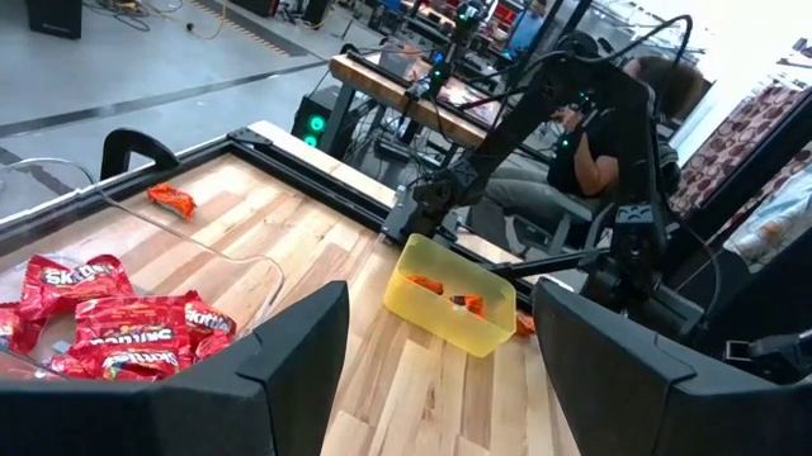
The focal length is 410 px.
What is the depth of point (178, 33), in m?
3.530
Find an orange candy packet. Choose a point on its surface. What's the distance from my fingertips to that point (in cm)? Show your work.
Where the fingertips would meet: at (446, 303), depth ≈ 11.0 cm
Orange candy packet: at (165, 195), depth ≈ 54.5 cm
Ahead = object depth - fingertip depth = 54.5 - 11.0 = 43.5 cm
Right of the fingertips ≈ -33.5 cm
Down from the fingertips ≈ -6.7 cm
Distance = √(ahead² + right² + down²) = √(43.5² + (-33.5)² + (-6.7)²) = 55.3 cm
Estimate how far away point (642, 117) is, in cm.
49.8
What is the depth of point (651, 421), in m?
0.064
